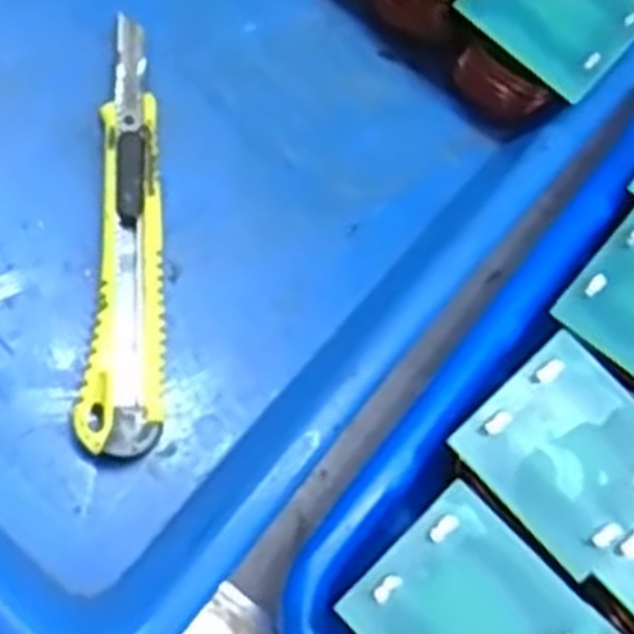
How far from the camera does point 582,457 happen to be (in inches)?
11.47

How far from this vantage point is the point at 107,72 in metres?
0.333

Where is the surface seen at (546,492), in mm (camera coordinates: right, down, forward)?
(58, 44, 288)

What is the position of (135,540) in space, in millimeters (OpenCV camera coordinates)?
(-51, 62, 299)

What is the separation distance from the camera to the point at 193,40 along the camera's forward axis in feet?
1.131

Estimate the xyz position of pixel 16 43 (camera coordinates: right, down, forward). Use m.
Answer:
(-0.097, -0.088, 0.330)

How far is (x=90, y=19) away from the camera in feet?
1.108

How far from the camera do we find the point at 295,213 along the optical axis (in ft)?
1.121

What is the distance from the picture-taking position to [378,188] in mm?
351

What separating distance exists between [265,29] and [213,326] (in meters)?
0.106

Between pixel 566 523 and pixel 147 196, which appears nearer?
pixel 566 523

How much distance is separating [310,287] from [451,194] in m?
0.058

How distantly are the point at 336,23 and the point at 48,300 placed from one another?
0.458ft

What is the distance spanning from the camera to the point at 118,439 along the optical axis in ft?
0.971

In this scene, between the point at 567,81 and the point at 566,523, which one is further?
the point at 567,81

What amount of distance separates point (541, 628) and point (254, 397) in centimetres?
10.1

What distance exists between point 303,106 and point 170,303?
83mm

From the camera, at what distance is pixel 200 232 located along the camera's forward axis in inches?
13.00

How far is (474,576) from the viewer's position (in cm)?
27.1

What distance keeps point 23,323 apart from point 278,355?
7.7 cm
